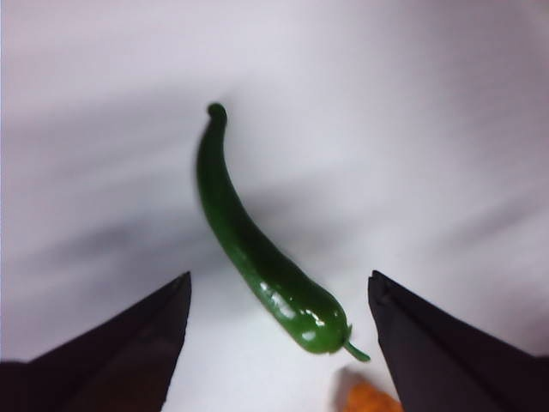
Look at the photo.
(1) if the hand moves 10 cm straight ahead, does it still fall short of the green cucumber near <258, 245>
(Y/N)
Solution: N.
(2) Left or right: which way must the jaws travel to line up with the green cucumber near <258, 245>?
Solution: left
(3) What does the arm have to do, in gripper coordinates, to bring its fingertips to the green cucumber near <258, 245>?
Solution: Left 1.2 cm; down 2.4 cm; forward 7.9 cm.
